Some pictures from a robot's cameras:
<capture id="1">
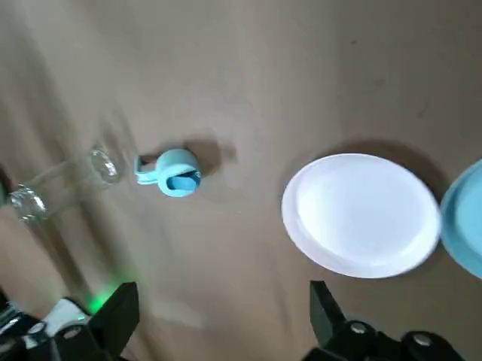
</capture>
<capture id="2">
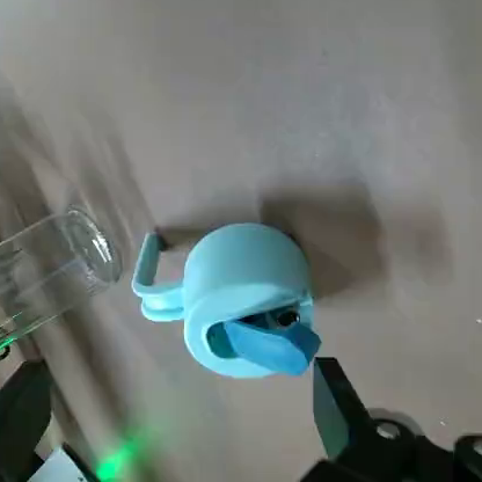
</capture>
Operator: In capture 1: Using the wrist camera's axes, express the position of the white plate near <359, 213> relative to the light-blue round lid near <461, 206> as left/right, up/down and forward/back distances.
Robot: left by 8.9 cm, down by 1.5 cm, forward by 5.9 cm
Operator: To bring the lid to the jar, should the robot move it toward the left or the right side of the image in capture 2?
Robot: left
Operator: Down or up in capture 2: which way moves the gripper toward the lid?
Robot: up
